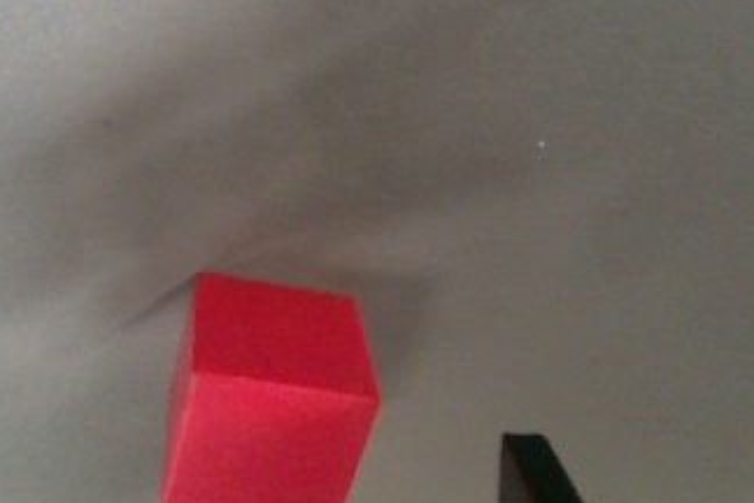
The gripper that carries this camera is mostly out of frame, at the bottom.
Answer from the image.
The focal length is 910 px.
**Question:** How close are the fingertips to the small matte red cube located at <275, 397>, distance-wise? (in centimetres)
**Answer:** I estimate 1.9 cm.

